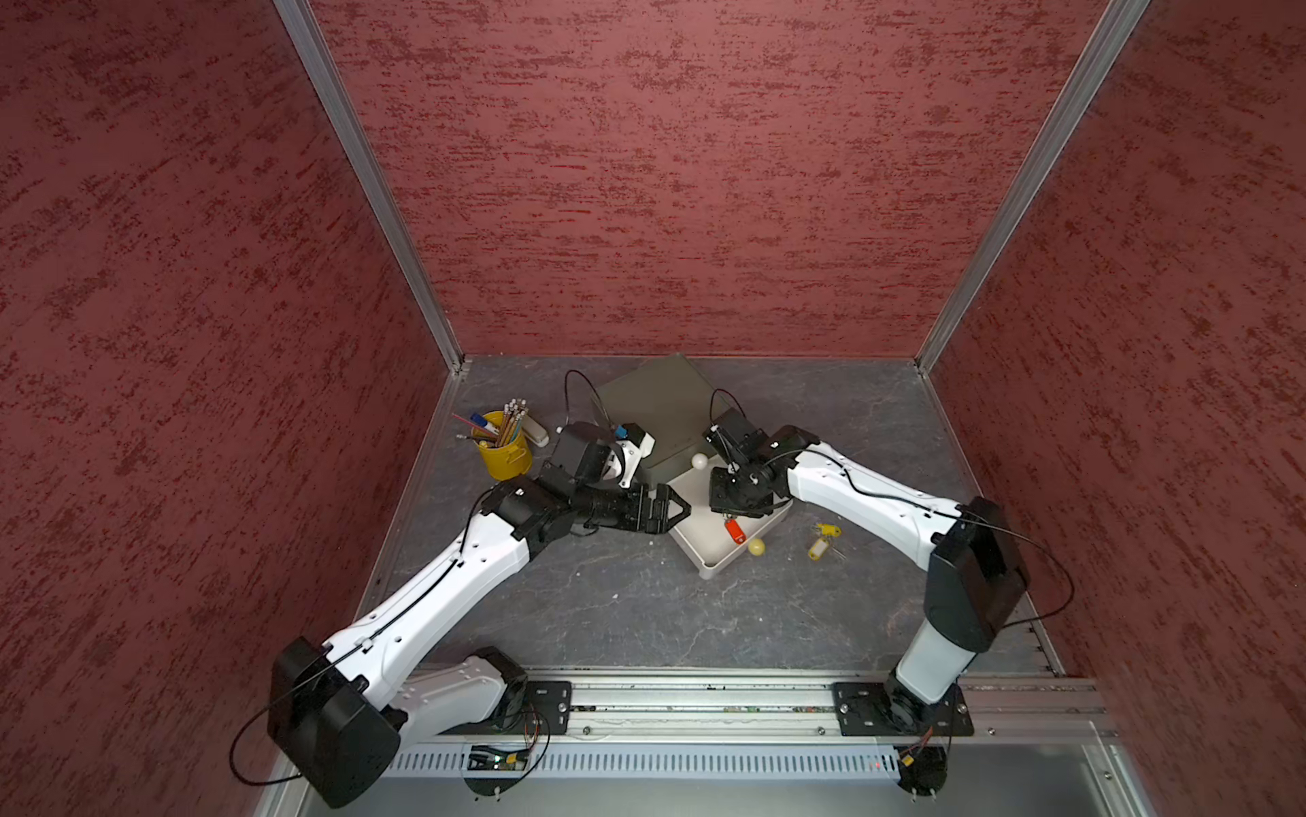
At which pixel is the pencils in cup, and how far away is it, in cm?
(500, 435), 93.7 cm
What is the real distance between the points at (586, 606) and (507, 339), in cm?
68.5
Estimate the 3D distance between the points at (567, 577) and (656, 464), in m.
0.288
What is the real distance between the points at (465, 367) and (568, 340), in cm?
26.9
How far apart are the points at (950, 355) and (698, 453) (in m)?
0.742
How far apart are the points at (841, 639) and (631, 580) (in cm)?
36.9
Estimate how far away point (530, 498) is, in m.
0.539
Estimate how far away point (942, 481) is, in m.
1.028
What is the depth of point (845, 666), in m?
0.802
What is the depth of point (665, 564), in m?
0.904
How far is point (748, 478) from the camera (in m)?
0.621
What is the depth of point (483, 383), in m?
1.182
